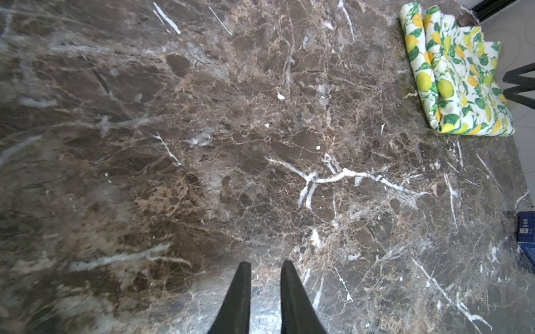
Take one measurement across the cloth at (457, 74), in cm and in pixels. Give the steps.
Actual size ≈ 16.6 cm
Edges: (447, 14), (467, 134)
Size in pixels = √((467 - 447)² + (134 - 14)²) = 122 px
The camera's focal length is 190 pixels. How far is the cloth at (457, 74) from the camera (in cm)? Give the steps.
Depth = focal length × actual size / size in pixels = 190 × 16.6 / 122 = 25.9 cm
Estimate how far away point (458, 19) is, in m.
0.373
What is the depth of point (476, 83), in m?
0.285
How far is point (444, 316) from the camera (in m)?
0.211
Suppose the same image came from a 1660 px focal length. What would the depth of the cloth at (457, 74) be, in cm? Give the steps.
Depth = focal length × actual size / size in pixels = 1660 × 16.6 / 122 = 225.9 cm
